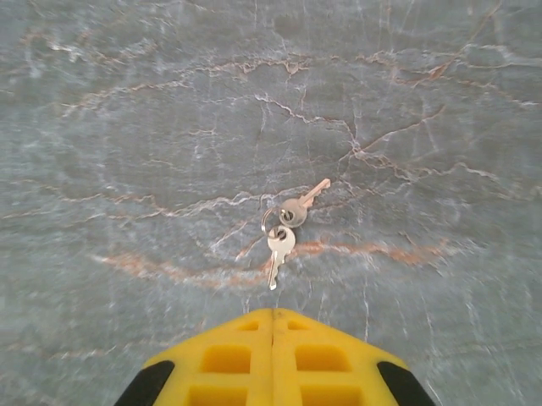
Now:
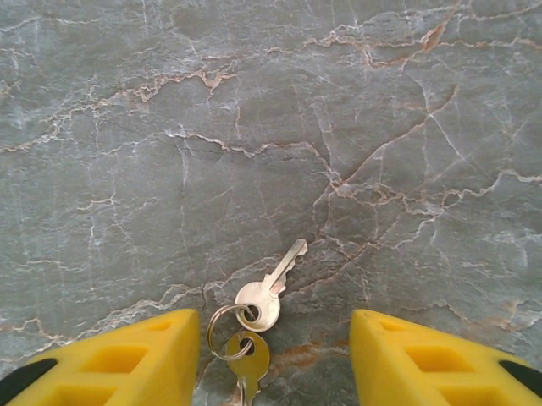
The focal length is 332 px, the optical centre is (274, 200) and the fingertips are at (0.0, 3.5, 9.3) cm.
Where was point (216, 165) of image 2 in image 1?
[284, 123]
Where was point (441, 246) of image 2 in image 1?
[410, 200]
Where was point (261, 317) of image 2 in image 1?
[294, 219]
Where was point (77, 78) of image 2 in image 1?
[203, 48]
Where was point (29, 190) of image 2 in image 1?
[158, 115]
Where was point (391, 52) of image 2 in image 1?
[409, 75]
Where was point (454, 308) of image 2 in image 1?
[409, 237]
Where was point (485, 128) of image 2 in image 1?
[455, 135]
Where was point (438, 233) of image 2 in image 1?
[410, 192]
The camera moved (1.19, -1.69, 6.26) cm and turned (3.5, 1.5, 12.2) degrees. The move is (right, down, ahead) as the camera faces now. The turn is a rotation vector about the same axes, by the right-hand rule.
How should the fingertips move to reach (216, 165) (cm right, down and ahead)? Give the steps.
Same point in image 1: (284, 123)
Lens distortion: small
With the camera's turn undone = (284, 123) rotated by (-3.5, -1.5, -12.2) degrees = (261, 144)
Parallax in x = 261 - 216 = 45 px
Pixels from centre = 261 - 274 = -13 px
Depth = (focal length × move right - pixels from centre × move ahead) / parallax = (332 × 1.19 - (-13) × 6.26) / 45 = (395.08 - (-81.38)) / 45 = 476.46 / 45 = 10.6 cm
Right of the camera = (x - centre x) × depth / focal length = (216 - 274) × 10.6 / 332 = -1.9 cm
Down from the camera = (y - centre y) × depth / focal length = (165 - 200) × 10.6 / 332 = -1.1 cm
Offset = (right, down, depth) - fingertips = (-1.9, -1.1, 10.6) - (0.0, 3.5, 9.3) = (-1.9, -4.6, 1.3) cm
Between the fingers? no
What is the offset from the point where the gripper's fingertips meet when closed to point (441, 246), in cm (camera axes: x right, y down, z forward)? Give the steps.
Same point in image 1: (410, 200)
Lens distortion: small
With the camera's turn undone = (410, 200) rotated by (-3.5, -1.5, -12.2) degrees = (399, 193)
Parallax in y = 193 - 246 = -53 px
Pixels from centre = 193 - 200 = -7 px
Depth = (focal length × move down - pixels from centre × move ahead) / parallax = (332 × (-1.69) - (-7) × 6.26) / (-53) = (-561.08 - (-43.82)) / (-53) = -517.26 / (-53) = 9.8 cm
Right of the camera = (x - centre x) × depth / focal length = (441 - 274) × 9.8 / 332 = 4.9 cm
Down from the camera = (y - centre y) × depth / focal length = (246 - 200) × 9.8 / 332 = 1.4 cm
Offset = (right, down, depth) - fingertips = (4.9, 1.4, 9.8) - (0.0, 3.5, 9.3) = (4.9, -2.1, 0.5) cm
Between the fingers? maybe
